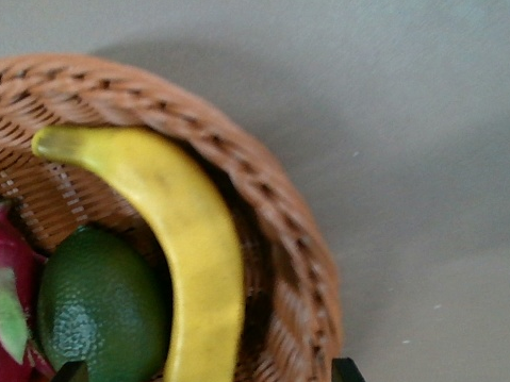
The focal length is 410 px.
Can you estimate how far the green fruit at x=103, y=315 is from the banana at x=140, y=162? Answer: about 72 millimeters
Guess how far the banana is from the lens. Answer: about 183 millimeters
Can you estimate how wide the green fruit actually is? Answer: about 76 millimeters
